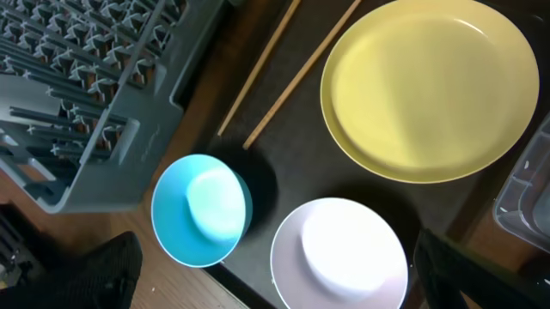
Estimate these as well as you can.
> In the gripper's frame, what's the up/down move from the current aim to the yellow plate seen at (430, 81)?
[a] 0.9 in up
[b] 0.9 in down
[a]
> What's the along-axis gap between the gripper tips and the bowl seen at (201, 205)?
[a] 15.7 in
[b] 8.6 in
[c] 4.7 in
[d] 2.5 in
[b]
> Is the bowl seen at (201, 205) left or right of the gripper, and by how much?
[a] 3.5 in right
[b] 3.5 in left
[b]
